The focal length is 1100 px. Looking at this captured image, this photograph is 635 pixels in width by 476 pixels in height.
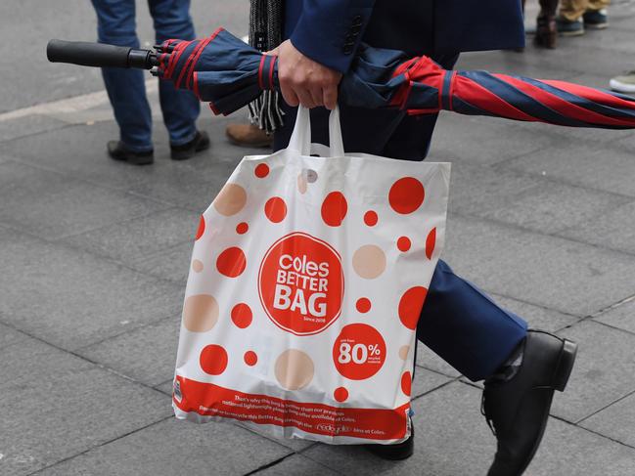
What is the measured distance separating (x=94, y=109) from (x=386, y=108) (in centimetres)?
500

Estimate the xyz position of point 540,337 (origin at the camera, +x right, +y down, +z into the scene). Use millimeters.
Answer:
(577, 258, 2855)

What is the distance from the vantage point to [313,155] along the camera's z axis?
2703 mm

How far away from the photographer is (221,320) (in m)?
2.67

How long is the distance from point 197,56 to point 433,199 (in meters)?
0.67

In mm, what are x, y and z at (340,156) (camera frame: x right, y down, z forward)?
(52, -188, 2557)

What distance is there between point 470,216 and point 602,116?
268cm

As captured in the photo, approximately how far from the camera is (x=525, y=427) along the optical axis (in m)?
2.84

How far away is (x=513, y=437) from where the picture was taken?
112 inches

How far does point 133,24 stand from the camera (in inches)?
228

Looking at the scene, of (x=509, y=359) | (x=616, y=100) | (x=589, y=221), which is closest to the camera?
(x=616, y=100)

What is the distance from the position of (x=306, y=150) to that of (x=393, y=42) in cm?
35

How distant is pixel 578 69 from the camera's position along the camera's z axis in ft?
26.8

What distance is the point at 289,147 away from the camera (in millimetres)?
2625

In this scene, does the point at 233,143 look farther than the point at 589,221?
Yes

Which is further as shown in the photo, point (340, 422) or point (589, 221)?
point (589, 221)

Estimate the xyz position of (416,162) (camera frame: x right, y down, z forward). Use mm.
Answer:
(229, -174, 2555)

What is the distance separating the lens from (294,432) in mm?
2674

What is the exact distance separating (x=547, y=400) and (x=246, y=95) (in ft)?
3.59

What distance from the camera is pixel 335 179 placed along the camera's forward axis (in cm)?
256

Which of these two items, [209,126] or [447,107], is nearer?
[447,107]

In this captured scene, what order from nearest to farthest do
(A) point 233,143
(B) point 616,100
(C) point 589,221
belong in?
1. (B) point 616,100
2. (C) point 589,221
3. (A) point 233,143

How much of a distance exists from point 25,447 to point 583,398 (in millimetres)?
1695
